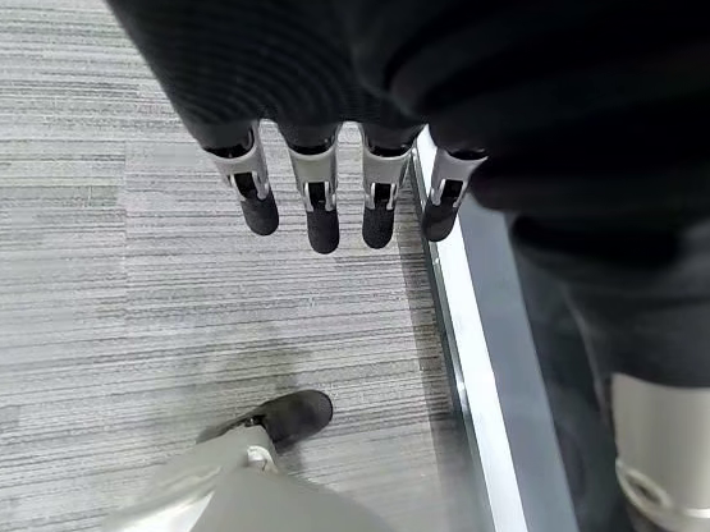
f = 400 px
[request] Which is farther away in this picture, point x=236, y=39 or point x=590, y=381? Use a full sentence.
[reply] Checking point x=236, y=39 against point x=590, y=381, the farther from the camera turns out to be point x=590, y=381.
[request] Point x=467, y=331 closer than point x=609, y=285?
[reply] no
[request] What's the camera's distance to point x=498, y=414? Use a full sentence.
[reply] Point x=498, y=414 is at a depth of 41.1 centimeters.
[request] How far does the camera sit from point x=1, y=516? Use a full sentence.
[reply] The z-distance from the camera to point x=1, y=516 is 42.0 centimeters.
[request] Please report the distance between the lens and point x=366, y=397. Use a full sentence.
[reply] The camera is separated from point x=366, y=397 by 52.0 centimeters.
